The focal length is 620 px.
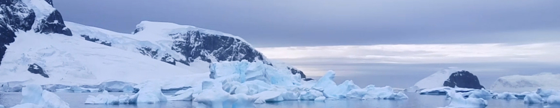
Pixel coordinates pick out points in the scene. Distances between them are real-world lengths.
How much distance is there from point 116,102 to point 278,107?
876 centimetres

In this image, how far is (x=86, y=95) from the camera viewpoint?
170ft

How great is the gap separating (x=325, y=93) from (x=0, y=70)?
48.0 meters

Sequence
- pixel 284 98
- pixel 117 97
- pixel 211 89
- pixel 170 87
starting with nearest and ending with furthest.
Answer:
pixel 211 89, pixel 117 97, pixel 284 98, pixel 170 87

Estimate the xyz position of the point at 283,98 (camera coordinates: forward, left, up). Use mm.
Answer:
(38782, -212, -2792)

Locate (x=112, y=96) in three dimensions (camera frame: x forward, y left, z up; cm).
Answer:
(3206, 876, -220)

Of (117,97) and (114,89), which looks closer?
(117,97)

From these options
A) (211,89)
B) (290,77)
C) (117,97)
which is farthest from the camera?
(290,77)

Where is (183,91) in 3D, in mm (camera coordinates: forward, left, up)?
(43614, 6833, -2686)

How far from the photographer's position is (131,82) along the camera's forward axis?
248 ft

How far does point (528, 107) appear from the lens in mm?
31099

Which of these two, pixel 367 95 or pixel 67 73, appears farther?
pixel 67 73

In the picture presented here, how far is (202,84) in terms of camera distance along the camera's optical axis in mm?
37138

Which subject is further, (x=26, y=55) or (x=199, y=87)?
(x=26, y=55)

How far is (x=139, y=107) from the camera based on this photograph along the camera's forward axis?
28.3 m

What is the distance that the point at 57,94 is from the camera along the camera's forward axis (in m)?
55.9

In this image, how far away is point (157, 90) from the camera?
116 ft

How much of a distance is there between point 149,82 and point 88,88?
26.6 metres

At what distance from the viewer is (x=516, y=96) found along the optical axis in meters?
50.2

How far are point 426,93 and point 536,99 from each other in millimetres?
39941

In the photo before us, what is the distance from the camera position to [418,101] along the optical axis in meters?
42.7

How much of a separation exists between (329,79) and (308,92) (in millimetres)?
4853

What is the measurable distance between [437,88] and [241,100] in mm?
58600
